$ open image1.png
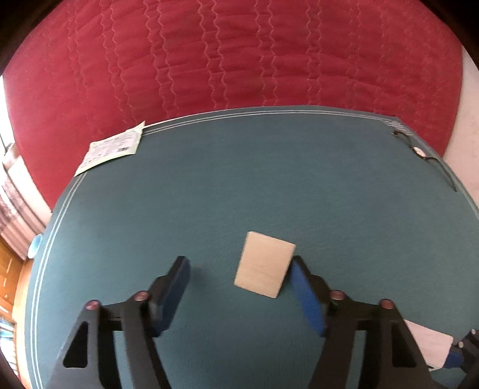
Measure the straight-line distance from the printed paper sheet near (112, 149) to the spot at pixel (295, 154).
~29.6 cm
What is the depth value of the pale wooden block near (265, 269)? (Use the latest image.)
~11.0 cm
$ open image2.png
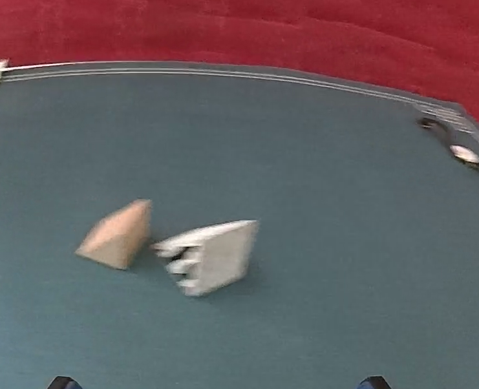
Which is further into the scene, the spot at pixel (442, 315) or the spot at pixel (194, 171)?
the spot at pixel (194, 171)
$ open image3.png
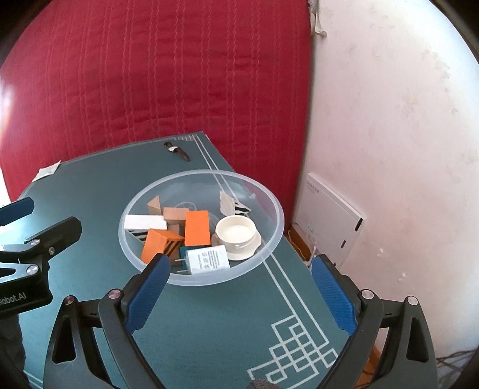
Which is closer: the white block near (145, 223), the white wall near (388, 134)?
the white block
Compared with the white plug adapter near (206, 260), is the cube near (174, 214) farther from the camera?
yes
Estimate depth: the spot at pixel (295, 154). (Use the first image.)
~21.0 cm
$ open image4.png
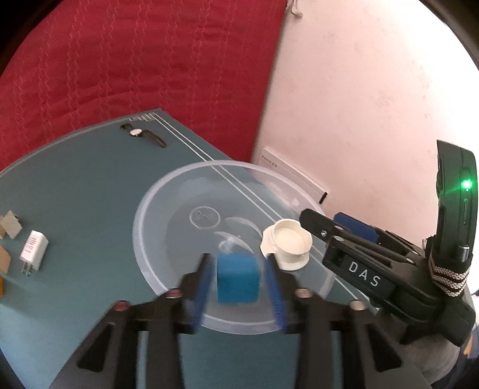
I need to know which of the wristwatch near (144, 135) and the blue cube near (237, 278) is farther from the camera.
the wristwatch
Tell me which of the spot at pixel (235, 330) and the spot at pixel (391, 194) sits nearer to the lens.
the spot at pixel (235, 330)
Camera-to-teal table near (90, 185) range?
~21.9 cm
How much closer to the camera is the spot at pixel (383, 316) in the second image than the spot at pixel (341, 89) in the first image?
9.9 cm
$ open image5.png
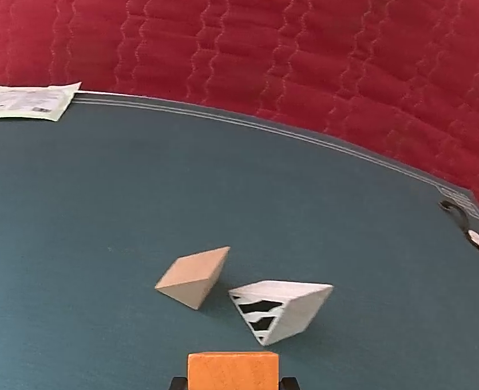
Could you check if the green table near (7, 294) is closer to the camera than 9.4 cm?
no
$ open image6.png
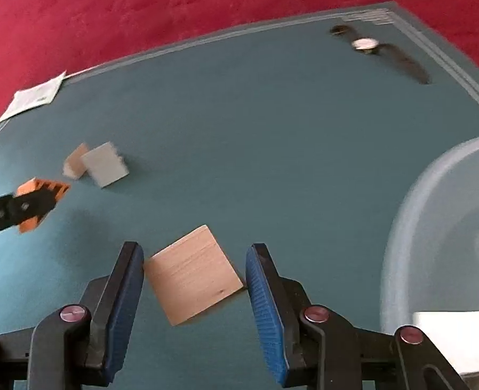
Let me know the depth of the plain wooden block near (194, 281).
~11.3 cm
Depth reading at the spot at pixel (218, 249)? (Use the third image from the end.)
~19.9 cm
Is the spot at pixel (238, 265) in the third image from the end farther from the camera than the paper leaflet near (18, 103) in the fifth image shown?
no
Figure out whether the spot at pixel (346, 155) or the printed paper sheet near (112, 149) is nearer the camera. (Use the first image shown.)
the spot at pixel (346, 155)
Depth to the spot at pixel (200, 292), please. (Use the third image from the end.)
~8.0 cm
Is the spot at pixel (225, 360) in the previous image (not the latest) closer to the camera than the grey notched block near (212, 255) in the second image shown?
yes
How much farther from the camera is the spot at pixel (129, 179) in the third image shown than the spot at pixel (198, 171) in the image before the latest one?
6.0 cm
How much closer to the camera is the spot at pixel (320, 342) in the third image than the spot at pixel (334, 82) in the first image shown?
15.8 cm
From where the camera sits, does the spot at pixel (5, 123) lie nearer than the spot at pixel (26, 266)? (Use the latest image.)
no
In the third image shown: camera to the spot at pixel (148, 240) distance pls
~19.1 cm
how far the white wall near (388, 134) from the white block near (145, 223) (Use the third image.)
~70.9 cm
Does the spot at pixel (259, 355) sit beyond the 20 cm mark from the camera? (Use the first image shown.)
no
